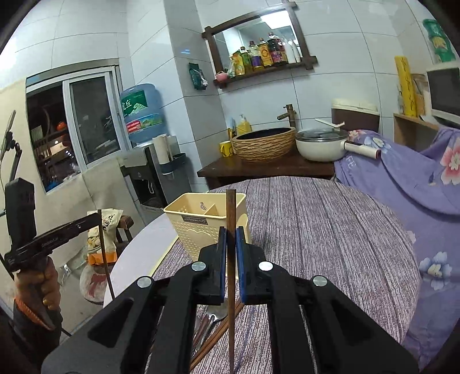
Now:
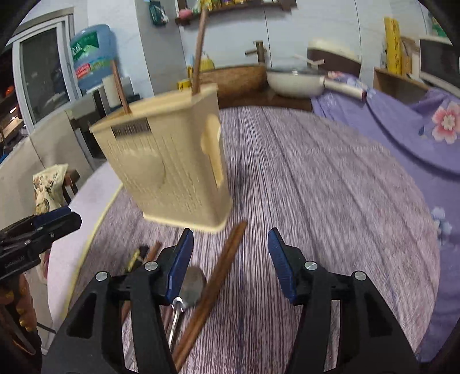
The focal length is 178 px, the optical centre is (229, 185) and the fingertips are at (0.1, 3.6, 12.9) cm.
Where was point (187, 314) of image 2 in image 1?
[216, 324]
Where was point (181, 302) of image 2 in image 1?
[214, 316]
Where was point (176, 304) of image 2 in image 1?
[211, 317]
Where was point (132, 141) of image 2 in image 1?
[195, 226]
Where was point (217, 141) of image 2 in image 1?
[247, 229]
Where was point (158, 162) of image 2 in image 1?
[210, 239]
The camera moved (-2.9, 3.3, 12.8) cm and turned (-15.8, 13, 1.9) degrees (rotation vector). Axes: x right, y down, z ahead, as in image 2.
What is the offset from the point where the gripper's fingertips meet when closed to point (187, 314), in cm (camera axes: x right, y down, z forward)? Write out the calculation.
Same point in image 1: (216, 324)
Lens distortion: too large to triangulate
Depth ≈ 13.8 cm
Right of the camera ≈ -4.2 cm
Down from the camera ≈ 12.8 cm
Offset = (right, down, depth) - fingertips = (-4.2, 12.8, 13.8) - (0.1, 3.6, 12.9) = (-4.3, 9.2, 0.9) cm
Is that point where the fingertips would close? no
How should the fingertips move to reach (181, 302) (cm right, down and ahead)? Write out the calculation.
Same point in image 1: (214, 316)
Lens distortion: too large to triangulate
Depth ≈ 13.9 cm
Right of the camera ≈ -4.7 cm
Down from the camera ≈ 11.3 cm
Offset = (right, down, depth) - fingertips = (-4.7, 11.3, 13.9) - (0.1, 3.6, 12.9) = (-4.8, 7.7, 1.0) cm
Is that point where the fingertips would close? no
